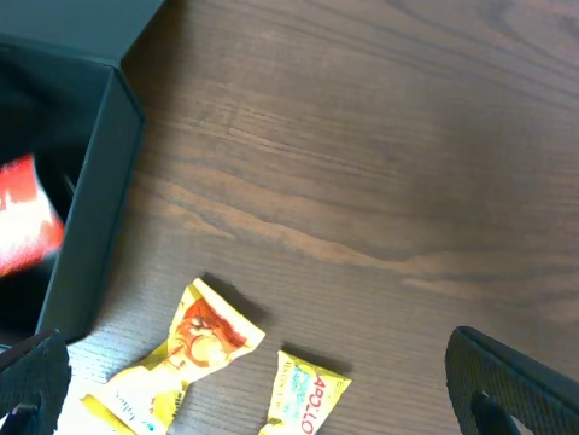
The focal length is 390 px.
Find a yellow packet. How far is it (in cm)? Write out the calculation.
Position in the image: (309, 387)
Edge pixels: (272, 393), (332, 407)
Size in pixels = sqrt((332 - 272)^2 + (407 - 393)^2) = 62 px
Real size: about 4.2 cm
Depth = focal length * real size / size in pixels = 390 * 4.2 / 62 = 26.4 cm
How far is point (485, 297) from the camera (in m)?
0.32
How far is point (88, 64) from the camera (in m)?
0.25
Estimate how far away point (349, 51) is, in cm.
35.1
